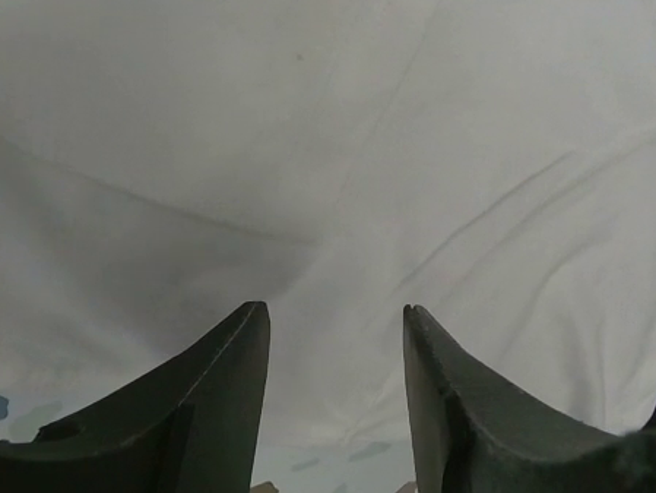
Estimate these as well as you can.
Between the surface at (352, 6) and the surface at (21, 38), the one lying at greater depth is the surface at (352, 6).
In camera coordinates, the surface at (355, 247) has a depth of 19 cm.
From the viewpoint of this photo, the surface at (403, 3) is 15 cm away.
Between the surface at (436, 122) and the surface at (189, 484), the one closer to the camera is the surface at (189, 484).
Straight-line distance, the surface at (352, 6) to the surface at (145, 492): 13 cm.
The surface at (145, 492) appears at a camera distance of 6 cm.
